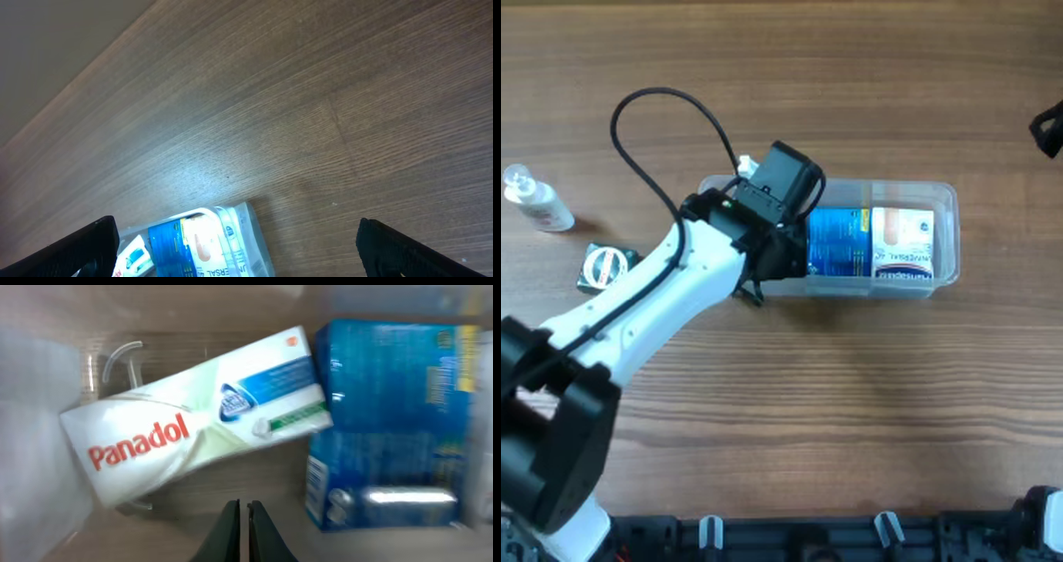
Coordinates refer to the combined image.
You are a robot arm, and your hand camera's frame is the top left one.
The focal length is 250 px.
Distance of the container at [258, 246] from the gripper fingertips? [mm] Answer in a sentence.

The container at [258, 246] is located 234 mm from the end effector's fingertips.

